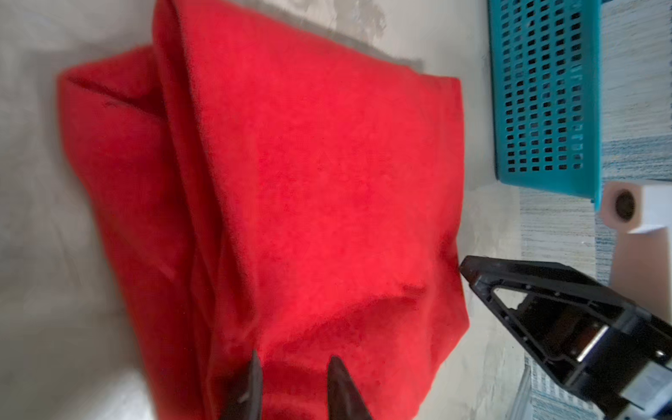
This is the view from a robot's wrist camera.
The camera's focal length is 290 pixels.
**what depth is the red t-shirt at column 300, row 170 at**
11.2 cm

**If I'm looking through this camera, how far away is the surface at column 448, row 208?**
23.5 cm

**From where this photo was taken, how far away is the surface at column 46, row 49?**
7.1 cm

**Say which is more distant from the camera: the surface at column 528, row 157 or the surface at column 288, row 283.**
the surface at column 528, row 157

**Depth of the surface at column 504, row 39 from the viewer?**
41.5 cm

